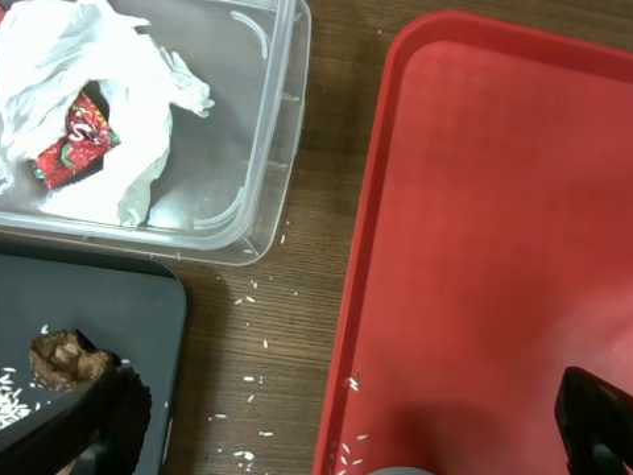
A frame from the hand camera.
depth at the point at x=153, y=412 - 26.5 cm
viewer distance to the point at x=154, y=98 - 24.6 cm
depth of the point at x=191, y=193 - 28.0 cm
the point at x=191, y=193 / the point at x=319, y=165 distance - 8.4 cm
